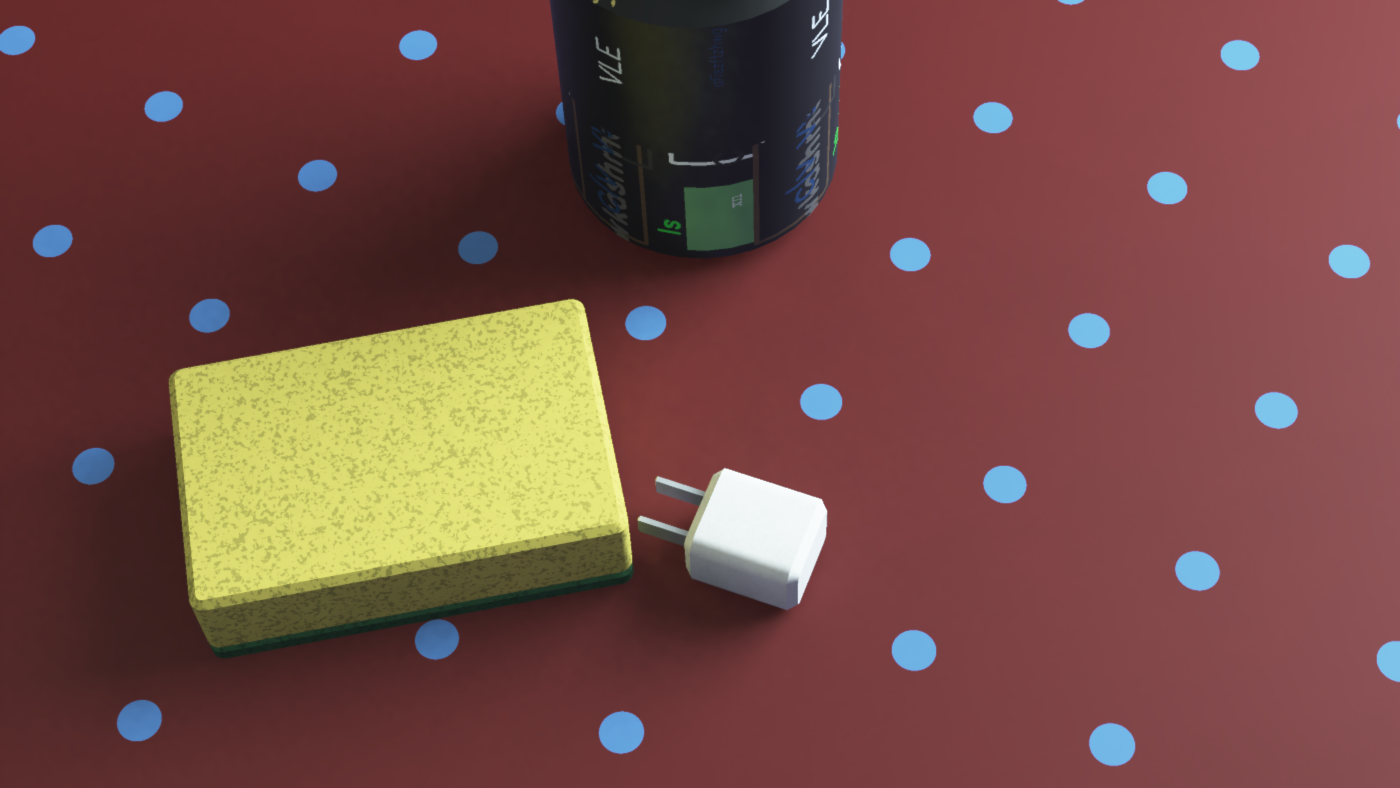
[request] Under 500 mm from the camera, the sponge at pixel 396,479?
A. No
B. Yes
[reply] A
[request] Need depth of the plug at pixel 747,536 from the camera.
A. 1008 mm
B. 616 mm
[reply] B
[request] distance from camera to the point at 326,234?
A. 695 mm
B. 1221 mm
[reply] A
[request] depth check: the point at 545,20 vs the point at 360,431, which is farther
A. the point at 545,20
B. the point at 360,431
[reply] A
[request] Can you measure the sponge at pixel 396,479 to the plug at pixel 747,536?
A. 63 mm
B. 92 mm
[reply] B
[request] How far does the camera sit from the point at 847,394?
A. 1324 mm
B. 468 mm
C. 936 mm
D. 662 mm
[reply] D
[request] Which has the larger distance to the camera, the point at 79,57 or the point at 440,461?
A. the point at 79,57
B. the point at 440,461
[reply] A
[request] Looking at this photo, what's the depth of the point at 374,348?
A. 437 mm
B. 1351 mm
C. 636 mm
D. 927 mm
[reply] C
